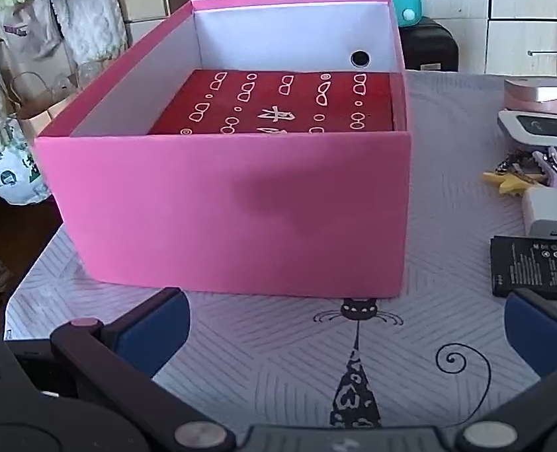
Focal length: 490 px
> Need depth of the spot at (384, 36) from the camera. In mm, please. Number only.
443
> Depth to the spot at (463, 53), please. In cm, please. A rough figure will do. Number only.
121
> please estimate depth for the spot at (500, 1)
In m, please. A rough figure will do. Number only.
1.11
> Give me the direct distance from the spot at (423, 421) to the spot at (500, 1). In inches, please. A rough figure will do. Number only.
48
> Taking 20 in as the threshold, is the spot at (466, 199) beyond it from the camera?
No
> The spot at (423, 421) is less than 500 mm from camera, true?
Yes
